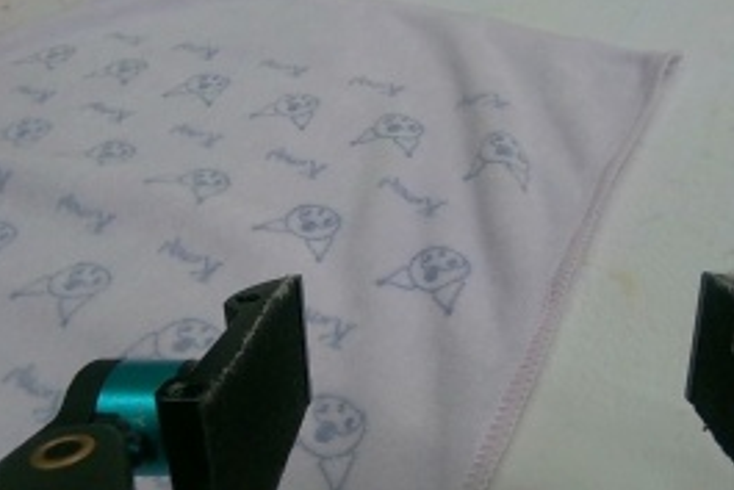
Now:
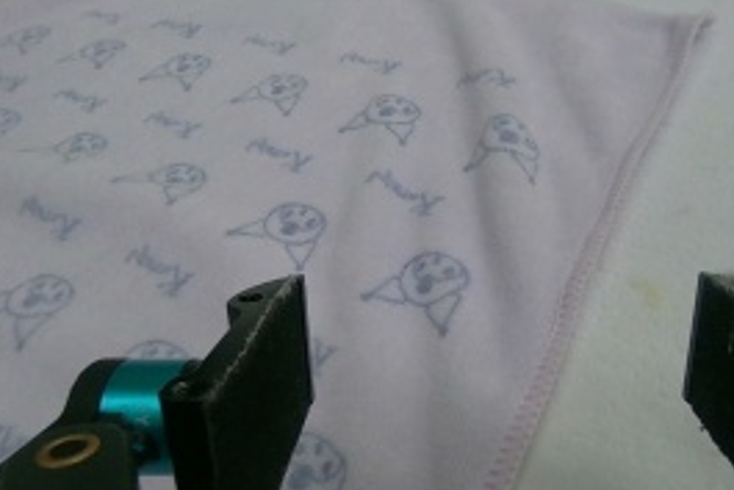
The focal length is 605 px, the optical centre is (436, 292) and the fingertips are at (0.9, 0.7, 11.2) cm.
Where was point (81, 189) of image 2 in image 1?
[115, 189]
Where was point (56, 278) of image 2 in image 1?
[94, 265]
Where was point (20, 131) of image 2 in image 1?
[53, 138]
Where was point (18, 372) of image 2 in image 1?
[63, 344]
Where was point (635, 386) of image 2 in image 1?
[614, 358]
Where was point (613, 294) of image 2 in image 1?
[595, 284]
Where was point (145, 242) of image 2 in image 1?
[176, 235]
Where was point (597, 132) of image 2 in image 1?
[580, 149]
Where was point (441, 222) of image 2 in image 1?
[445, 222]
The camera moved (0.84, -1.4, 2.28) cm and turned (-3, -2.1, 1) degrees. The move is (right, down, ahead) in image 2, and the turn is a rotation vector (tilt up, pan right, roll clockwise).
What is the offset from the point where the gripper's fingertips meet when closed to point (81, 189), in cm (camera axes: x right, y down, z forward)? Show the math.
In image 1: (115, 189)
Lens distortion: small
With the camera's turn undone = (115, 189) rotated by (3, 2.1, -1) degrees = (138, 164)
Shift in x = 138 − 81 = 57 px
Pixels from centre = 138 − 436 = -298 px
Depth = (focal length × move right − pixels from centre × move ahead) / shift = (605 × 0.84 − (-298) × 2.28) / 57 = (508.2 − (-679.44)) / 57 = 1187.64 / 57 = 20.8 cm
Right of the camera = (x − centre x) × depth / focal length = (81 − 436) × 20.8 / 605 = -12.2 cm
Down from the camera = (y − centre y) × depth / focal length = (189 − 292) × 20.8 / 605 = -3.5 cm
Offset = (right, down, depth) − fingertips = (-12.2, -3.5, 20.8) − (0.9, 0.7, 11.2) = (-13.1, -4.2, 9.6) cm
Between the fingers? no
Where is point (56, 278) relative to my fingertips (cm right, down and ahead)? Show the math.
In image 1: (94, 265)
Lens distortion: small
With the camera's turn undone = (94, 265) rotated by (3, 2.1, -1) degrees = (121, 240)
Shift in x = 121 − 56 = 65 px
Pixels from centre = 121 − 436 = -315 px
Depth = (focal length × move right − pixels from centre × move ahead) / shift = (605 × 0.84 − (-315) × 2.28) / 65 = (508.2 − (-718.2)) / 65 = 1226.4 / 65 = 18.9 cm
Right of the camera = (x − centre x) × depth / focal length = (56 − 436) × 18.9 / 605 = -11.9 cm
Down from the camera = (y − centre y) × depth / focal length = (278 − 292) × 18.9 / 605 = -0.4 cm
Offset = (right, down, depth) − fingertips = (-11.9, -0.4, 18.9) − (0.9, 0.7, 11.2) = (-12.8, -1.1, 7.7) cm
Between the fingers? no
